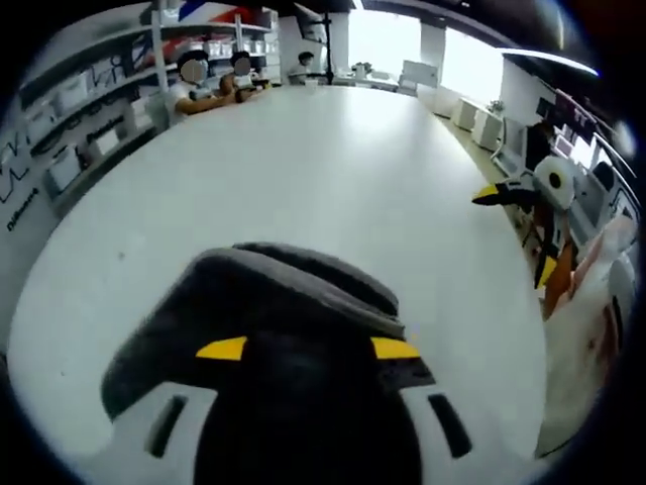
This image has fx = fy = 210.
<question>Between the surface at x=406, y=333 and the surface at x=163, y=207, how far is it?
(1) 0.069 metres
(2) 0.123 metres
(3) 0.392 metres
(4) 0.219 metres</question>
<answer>3</answer>
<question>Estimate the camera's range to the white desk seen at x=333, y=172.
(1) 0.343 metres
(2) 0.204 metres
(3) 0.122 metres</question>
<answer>1</answer>
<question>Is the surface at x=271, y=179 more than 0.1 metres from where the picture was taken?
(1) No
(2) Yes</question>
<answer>2</answer>
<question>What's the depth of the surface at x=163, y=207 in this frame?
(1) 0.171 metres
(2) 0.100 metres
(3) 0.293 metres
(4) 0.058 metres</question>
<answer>3</answer>
